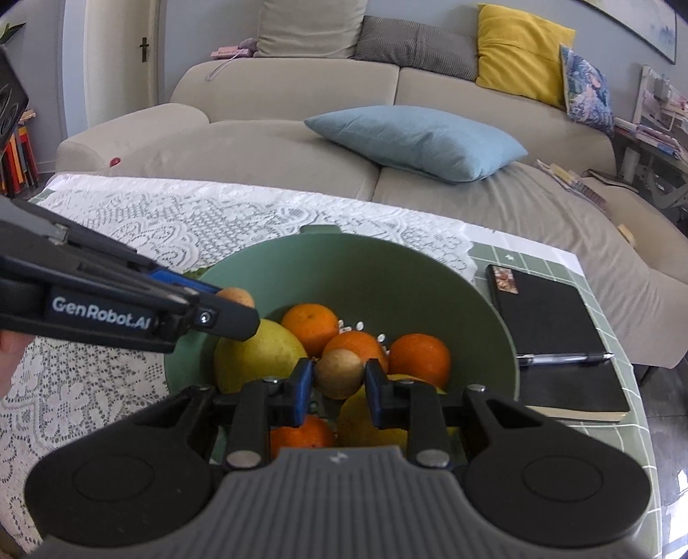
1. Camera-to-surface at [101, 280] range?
About 7.6 centimetres.
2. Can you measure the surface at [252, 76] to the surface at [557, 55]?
About 125.6 centimetres.
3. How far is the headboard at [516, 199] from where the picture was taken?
I don't see the headboard anywhere in the frame.
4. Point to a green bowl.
[452, 280]
